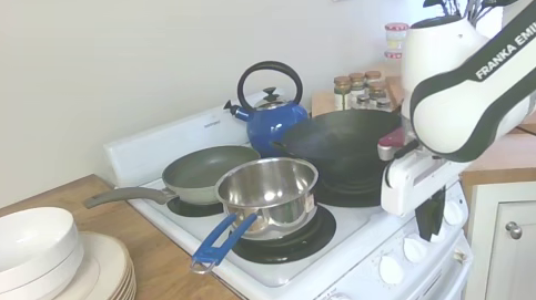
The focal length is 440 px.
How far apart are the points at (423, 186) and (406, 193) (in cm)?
3.9
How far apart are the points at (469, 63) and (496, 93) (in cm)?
3.8
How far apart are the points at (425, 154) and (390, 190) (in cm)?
7.1
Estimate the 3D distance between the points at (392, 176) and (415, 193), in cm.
5.1
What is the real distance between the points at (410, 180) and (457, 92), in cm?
18.8
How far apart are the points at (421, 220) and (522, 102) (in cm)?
28.5
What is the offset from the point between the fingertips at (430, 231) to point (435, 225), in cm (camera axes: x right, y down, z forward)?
0.6, -1.3, -1.0
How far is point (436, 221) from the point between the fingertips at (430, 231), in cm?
2.5
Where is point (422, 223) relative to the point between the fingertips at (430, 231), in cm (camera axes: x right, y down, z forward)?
-1.7, -1.8, -1.5
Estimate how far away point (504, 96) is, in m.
0.407
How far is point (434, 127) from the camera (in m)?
0.458
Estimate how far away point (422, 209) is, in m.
0.673
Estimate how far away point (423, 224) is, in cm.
69.2
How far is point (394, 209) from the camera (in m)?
0.599
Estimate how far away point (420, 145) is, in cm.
60.0
